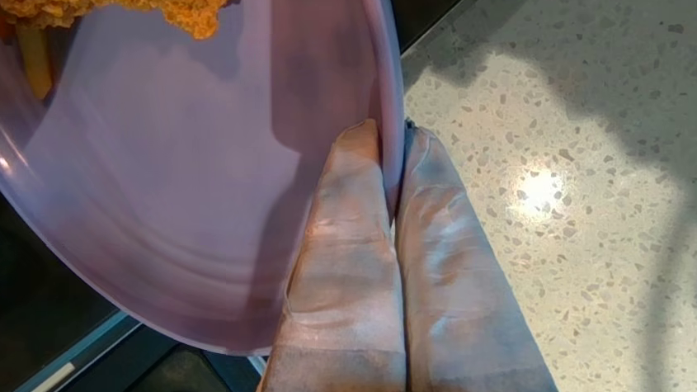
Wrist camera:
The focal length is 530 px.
The depth of the fry @ [36, 61] is 207 mm.
Pixel [41, 62] lies at roughly 208 mm from the camera.
Seen from the camera, pixel [78, 249] lies at a depth of 228 mm.
Of pixel [638, 82] and pixel [596, 322], the one in front from the camera's view is pixel [638, 82].
Looking at pixel [560, 94] and pixel [595, 306], what sits nearer the lens is pixel [560, 94].
The fry @ [36, 61] and pixel [560, 94] are 200 mm apart.
The camera sees pixel [272, 254] at a depth of 195 mm.
